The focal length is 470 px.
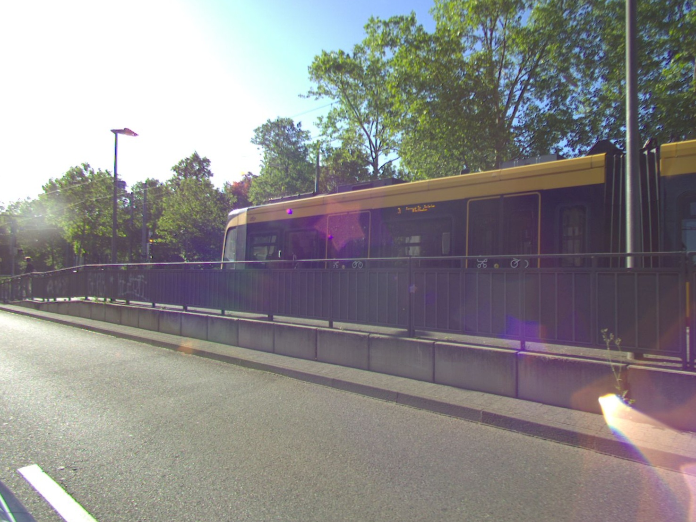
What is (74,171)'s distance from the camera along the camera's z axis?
4825 cm

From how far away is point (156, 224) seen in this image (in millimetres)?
57001

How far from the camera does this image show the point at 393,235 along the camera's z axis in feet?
42.0

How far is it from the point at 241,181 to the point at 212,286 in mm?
64786

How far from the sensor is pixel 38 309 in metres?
16.2

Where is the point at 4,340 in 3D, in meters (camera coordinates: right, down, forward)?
(-6.98, 1.57, 9.97)

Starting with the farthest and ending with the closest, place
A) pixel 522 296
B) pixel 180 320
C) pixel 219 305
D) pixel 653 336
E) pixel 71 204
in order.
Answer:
pixel 71 204, pixel 180 320, pixel 219 305, pixel 522 296, pixel 653 336

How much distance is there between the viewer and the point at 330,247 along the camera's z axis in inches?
508

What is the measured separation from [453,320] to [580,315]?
1381 millimetres

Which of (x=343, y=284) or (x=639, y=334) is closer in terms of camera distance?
(x=639, y=334)

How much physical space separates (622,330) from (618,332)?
1.4 inches

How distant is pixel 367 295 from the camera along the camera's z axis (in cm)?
617

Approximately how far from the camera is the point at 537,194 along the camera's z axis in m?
8.40

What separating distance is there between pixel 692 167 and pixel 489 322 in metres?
4.50

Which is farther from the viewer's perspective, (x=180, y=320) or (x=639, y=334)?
(x=180, y=320)

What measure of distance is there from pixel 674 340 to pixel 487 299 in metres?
1.73

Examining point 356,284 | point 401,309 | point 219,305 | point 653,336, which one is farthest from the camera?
point 219,305

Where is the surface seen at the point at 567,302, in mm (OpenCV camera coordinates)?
(2101, 381, 4417)

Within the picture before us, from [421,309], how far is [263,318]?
122 inches

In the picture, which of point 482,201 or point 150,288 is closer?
point 482,201

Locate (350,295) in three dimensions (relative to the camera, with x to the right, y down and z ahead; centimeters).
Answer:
(4, 46, 639)

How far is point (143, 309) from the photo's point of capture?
1056 centimetres

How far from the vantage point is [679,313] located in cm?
379
